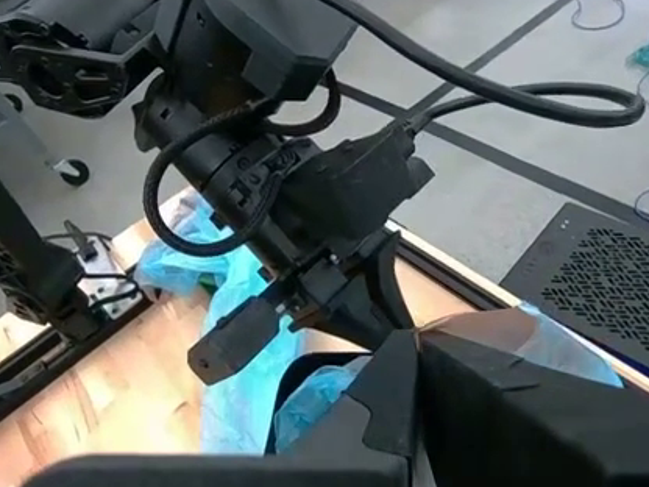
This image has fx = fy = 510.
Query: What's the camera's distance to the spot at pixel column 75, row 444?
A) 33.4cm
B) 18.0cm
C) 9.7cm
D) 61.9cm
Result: D
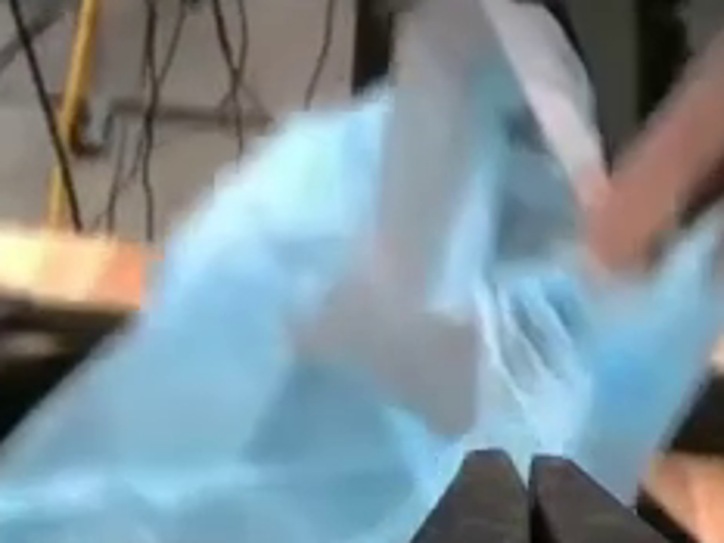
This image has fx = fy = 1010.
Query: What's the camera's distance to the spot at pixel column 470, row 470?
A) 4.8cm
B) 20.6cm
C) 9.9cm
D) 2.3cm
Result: C
